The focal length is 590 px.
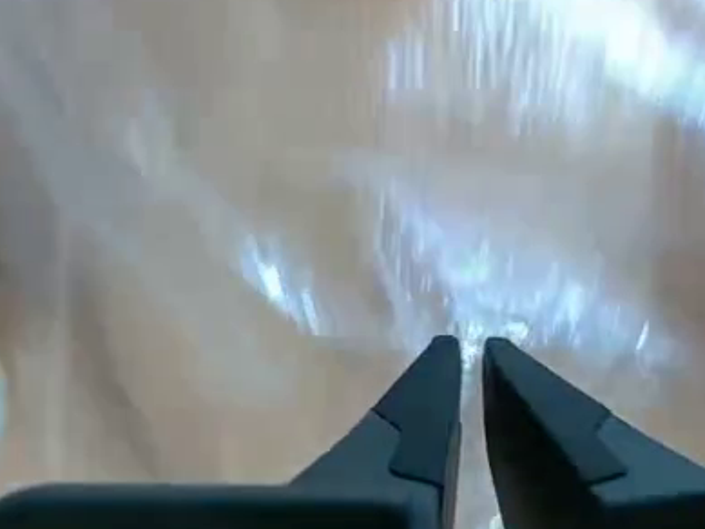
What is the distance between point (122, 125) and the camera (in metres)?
0.181

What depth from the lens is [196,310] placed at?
7.15 inches

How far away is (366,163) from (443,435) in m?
0.126

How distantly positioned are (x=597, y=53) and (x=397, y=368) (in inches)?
4.73

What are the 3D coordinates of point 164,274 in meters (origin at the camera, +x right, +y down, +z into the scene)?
(-0.055, 0.003, 0.182)

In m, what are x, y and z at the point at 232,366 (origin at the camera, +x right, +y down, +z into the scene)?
(-0.035, 0.031, 0.182)

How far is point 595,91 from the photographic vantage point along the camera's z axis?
18.3 centimetres

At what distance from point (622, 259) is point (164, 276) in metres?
0.143

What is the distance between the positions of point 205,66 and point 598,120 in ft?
0.405

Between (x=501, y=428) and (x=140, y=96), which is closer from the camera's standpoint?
(x=501, y=428)

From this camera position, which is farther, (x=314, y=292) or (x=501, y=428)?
(x=314, y=292)

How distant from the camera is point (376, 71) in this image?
182 mm

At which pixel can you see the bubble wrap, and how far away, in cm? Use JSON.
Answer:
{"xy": [475, 314], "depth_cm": 18.2}

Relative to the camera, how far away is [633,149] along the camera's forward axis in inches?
7.20

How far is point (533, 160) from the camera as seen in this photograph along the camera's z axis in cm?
18.2

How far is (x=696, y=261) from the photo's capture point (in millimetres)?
183

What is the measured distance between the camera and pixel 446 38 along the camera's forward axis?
0.182m

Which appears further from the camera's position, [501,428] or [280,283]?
[280,283]
